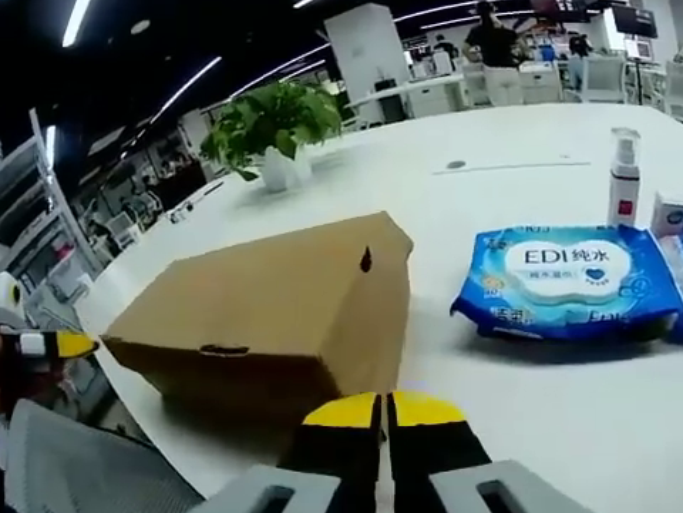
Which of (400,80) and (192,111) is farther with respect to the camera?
(192,111)

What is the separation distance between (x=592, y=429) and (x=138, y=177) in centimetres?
664.1

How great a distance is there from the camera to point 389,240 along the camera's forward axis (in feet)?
0.72

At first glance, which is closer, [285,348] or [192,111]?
[285,348]

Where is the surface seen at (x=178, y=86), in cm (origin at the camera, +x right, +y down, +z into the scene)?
(-314.6, -311.2, 433.0)

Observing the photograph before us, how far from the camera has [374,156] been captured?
0.75 meters

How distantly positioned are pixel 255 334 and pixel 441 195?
36.7 cm

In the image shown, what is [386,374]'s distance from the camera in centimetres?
18.7

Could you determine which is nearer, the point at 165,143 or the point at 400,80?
the point at 400,80

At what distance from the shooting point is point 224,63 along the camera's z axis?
4521 mm

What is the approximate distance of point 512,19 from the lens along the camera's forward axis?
141.38 inches

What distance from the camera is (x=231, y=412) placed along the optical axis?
0.22 meters

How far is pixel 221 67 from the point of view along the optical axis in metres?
4.60

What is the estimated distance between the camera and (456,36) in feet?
14.77

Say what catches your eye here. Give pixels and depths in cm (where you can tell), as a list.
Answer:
- blue wipes pack (567, 277): 17.2 cm
- mesh chair (97, 493)
- spray bottle (623, 178): 16.5 cm

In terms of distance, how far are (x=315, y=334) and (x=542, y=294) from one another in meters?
0.16

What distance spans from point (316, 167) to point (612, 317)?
0.84 m

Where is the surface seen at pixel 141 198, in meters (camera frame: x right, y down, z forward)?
(-3.950, -1.114, 4.850)
